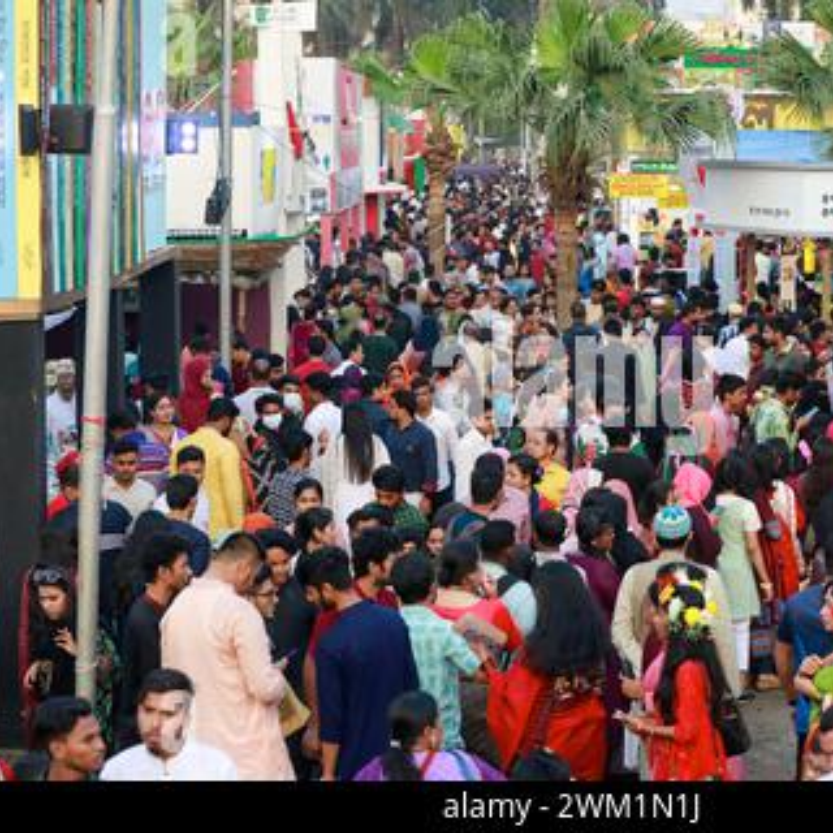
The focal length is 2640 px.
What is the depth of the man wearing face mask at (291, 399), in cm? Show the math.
Opposite edges: (286, 374), (296, 418)
Actual span ≈ 33.1 cm
Span in the image = √((296 − 286)² + (418 − 374)²) = 45 px
Distance = focal length × actual span ÷ span in the image = 2640 × 33.1 ÷ 45 = 1941.9 cm
